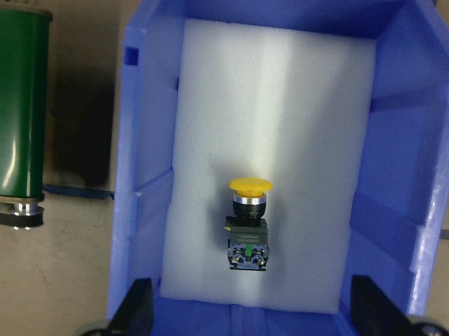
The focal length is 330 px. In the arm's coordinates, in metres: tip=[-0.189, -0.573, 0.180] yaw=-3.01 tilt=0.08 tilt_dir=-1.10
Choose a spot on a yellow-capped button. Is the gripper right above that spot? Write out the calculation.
Yellow-capped button: pixel (247, 187)
Spot straight below the gripper: (244, 230)
Error right in the picture ~ 0.003 m
Error up in the picture ~ 0.038 m
Picture right, in the arm's axes = (cos(yaw), sin(yaw)) = (cos(-3.01), sin(-3.01)) = (-0.991, -0.131)
Picture up, in the arm's axes = (-sin(yaw), cos(yaw)) = (0.131, -0.991)
Move = error right * picture right + error up * picture up = 0.003 * (-0.991, -0.131) + 0.038 * (0.131, -0.991) = (0.002, -0.038) m
New position = tip + move = (-0.189, -0.573) + (0.002, -0.038) = (-0.187, -0.611) m
Length of the move = sqrt(0.002**2 + (-0.038)**2) = 0.038 m
Lined up (within 0.02 m)? 0.038 >= 0.02, so no
